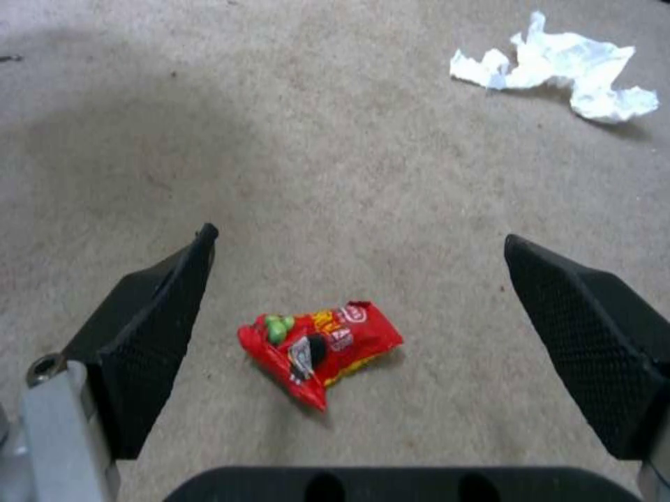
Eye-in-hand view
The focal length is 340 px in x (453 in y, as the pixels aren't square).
Prompt: Determine whether the spot at x=309, y=64 is located at a distance greater than 0.7 m from the camera.
Response: No

Prompt: Checking: how far is the spot at x=315, y=394 from my camera right now, in m? Digits only.
Response: 0.159

Prompt: What distance is the spot at x=365, y=154 from the camera at, in m? Digits only.
Response: 0.287

Prompt: Depth estimate for the spot at x=527, y=120, please. Give it in m. Digits only.
Response: 0.339

Prompt: The spot at x=102, y=141 or the spot at x=484, y=378: which one is nearer the camera?
Response: spot at x=484, y=378

Prompt: Estimate the distance between the camera and the spot at x=363, y=168. Give it in m. Digits only.
Response: 0.277

Prompt: Estimate, in the real 3D scene, the distance from the spot at x=309, y=64 to the spot at x=484, y=378. Give it in m. Digits only.
Response: 0.297

